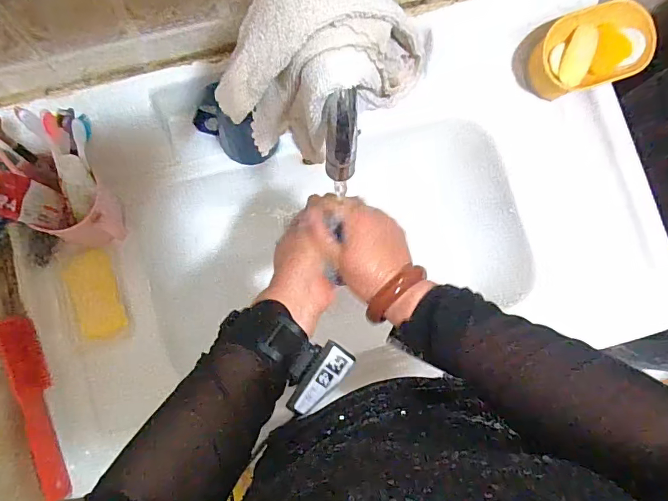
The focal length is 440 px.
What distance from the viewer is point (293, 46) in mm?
273

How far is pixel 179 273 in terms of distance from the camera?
1.892 feet

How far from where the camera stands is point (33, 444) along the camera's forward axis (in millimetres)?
441

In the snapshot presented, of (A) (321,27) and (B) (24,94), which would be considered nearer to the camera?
(A) (321,27)

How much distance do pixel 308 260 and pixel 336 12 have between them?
7.93 inches

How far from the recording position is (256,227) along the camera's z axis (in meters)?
0.63

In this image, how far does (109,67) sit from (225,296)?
31.1cm

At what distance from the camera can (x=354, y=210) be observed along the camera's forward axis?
0.40 metres

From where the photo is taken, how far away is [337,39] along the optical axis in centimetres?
26.5

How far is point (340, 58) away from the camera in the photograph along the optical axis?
0.883 feet

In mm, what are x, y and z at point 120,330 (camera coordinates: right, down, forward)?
(-269, 101, 531)

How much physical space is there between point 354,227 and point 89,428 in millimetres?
396

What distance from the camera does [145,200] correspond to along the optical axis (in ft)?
1.81

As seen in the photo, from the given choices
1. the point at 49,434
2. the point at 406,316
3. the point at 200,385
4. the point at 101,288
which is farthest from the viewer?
the point at 101,288

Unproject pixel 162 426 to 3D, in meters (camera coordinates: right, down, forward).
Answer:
(-0.129, 0.132, 0.311)

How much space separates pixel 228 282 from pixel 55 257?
0.703 ft

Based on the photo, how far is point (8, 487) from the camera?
408 millimetres

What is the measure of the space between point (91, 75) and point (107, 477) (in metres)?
0.44

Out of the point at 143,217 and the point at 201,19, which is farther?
the point at 143,217

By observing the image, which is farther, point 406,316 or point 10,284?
point 10,284

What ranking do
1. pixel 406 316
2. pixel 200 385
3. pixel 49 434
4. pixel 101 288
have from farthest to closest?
pixel 101 288 → pixel 49 434 → pixel 406 316 → pixel 200 385

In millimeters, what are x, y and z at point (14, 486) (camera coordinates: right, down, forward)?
(-328, 243, 415)

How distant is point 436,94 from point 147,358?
0.56 meters
